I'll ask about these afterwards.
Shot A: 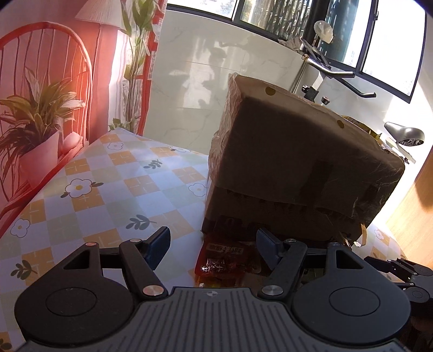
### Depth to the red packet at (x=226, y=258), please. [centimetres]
approximately 27.4 cm

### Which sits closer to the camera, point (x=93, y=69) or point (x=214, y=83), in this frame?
point (x=93, y=69)

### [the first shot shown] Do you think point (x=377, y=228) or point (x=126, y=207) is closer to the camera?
point (x=126, y=207)

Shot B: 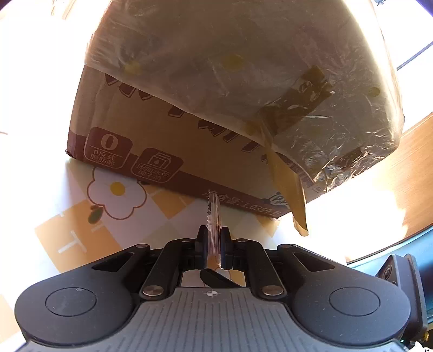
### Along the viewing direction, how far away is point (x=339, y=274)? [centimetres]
approximately 6.2 cm

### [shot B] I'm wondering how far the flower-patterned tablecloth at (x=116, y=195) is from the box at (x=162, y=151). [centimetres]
approximately 4.8 cm

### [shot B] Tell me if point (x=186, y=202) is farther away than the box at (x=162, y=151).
yes

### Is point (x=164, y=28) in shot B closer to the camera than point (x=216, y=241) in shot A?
yes

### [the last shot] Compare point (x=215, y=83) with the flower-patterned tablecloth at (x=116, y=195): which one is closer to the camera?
point (x=215, y=83)

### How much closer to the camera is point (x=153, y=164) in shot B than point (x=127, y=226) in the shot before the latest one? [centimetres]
13.4 cm

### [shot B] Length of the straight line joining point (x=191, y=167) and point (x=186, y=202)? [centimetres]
approximately 3.8 cm

